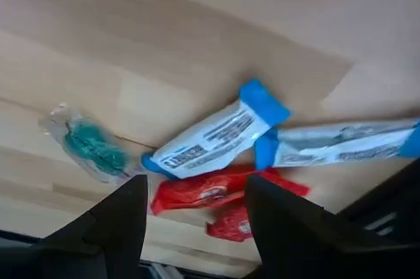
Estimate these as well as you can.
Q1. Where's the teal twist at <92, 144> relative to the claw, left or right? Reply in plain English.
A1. The side of the gripper that the teal twist at <92, 144> is on is the left.

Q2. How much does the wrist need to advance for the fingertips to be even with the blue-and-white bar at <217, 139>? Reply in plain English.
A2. In the pointing direction, the distance still to close between the jaws and the blue-and-white bar at <217, 139> is 0.054 m.

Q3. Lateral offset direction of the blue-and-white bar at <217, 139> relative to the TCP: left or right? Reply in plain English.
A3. The blue-and-white bar at <217, 139> lies to the gripper's right.

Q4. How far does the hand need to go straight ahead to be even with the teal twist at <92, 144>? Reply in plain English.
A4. Along where the gripper points, the separation between its tips and the teal twist at <92, 144> is 0.074 m.

